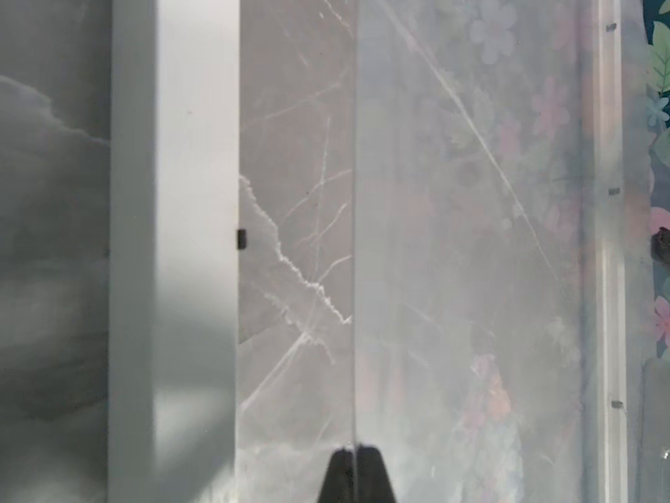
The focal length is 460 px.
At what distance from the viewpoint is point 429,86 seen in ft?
0.637

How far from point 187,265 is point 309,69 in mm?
81

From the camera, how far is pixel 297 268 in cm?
14.7

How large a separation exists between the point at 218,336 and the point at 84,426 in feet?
0.120

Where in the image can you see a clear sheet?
[475,226]

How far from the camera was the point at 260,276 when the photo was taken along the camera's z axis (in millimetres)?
138

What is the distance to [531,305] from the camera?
27.1cm

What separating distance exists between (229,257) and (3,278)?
4.4 centimetres

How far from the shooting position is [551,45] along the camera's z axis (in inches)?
11.40

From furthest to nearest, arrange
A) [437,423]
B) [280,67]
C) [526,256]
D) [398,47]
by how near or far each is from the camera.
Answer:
1. [526,256]
2. [437,423]
3. [398,47]
4. [280,67]

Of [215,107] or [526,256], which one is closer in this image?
[215,107]

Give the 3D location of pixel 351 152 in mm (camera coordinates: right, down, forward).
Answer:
(6, -34, 162)

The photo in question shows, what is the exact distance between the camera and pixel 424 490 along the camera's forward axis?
198mm

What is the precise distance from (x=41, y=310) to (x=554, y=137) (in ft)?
0.972

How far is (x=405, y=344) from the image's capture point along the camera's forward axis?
187mm

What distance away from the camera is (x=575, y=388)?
32.3 centimetres

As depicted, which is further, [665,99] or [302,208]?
[665,99]

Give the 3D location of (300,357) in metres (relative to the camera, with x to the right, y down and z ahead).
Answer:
(-0.011, 0.031, 0.150)
